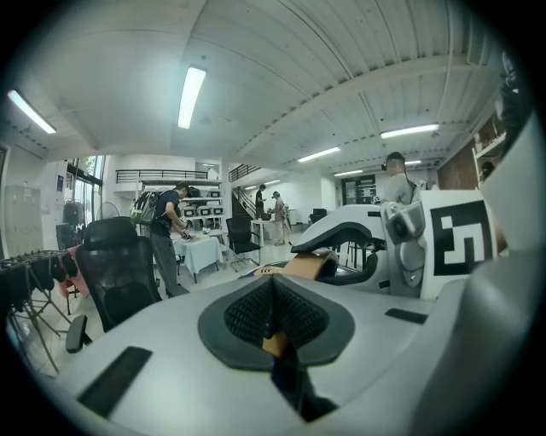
Looking at this photo, what's the depth of the spot at (x=324, y=200)? Answer in a sentence.

Its depth is about 4.92 meters.

Looking at this photo, what's the depth of the spot at (x=287, y=140)? Answer in a sentence.

Its depth is about 3.06 meters.

Looking at this photo, what's the depth of the spot at (x=206, y=128)? Answer in a sentence.

Its depth is about 2.20 meters.

Looking at this photo, what's the depth of the spot at (x=300, y=152)? Answer in a sentence.

Its depth is about 3.73 meters.

